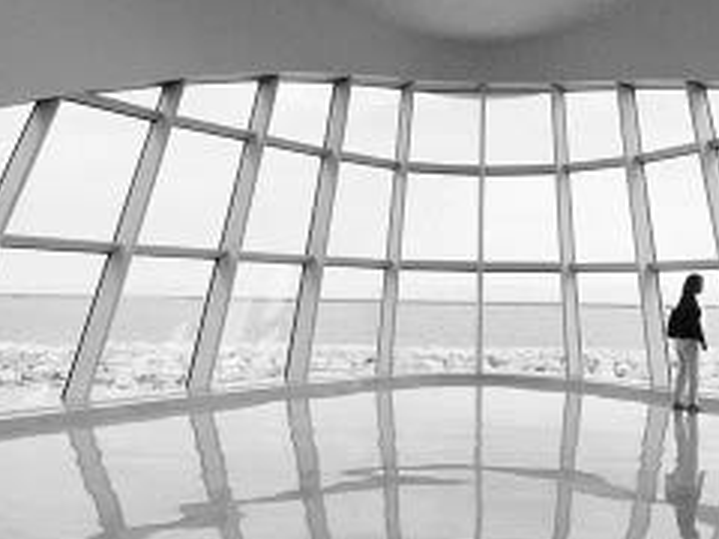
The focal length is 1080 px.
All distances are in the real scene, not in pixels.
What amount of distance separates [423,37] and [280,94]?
194 centimetres

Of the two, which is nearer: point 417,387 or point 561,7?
point 561,7

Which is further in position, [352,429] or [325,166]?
[325,166]

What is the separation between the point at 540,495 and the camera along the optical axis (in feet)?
20.9

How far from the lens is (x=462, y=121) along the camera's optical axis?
1548cm

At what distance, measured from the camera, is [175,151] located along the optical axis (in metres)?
12.8

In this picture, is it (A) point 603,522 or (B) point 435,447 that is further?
(B) point 435,447

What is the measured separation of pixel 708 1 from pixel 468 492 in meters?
7.17

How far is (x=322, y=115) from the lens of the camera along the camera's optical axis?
46.8 feet

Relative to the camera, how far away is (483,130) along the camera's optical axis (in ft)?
50.1

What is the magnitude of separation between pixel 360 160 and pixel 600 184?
3370 millimetres

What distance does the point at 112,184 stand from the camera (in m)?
12.2

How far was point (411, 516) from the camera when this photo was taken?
568 centimetres

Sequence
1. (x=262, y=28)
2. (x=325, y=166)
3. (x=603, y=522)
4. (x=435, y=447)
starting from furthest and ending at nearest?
(x=325, y=166) → (x=262, y=28) → (x=435, y=447) → (x=603, y=522)

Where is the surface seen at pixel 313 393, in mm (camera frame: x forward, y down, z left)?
(13794, 1583, 558)

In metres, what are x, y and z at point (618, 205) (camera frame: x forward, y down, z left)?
(14.89, -0.90, -3.64)

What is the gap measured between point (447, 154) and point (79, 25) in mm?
6569

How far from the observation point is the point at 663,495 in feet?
21.0

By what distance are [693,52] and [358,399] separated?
18.2 feet

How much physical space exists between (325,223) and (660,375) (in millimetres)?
4986

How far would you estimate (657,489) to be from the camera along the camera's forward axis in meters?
6.64

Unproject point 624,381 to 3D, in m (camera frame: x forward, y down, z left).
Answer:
(15.07, 1.60, -3.78)

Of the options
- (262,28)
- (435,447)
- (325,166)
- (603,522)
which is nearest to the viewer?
(603,522)
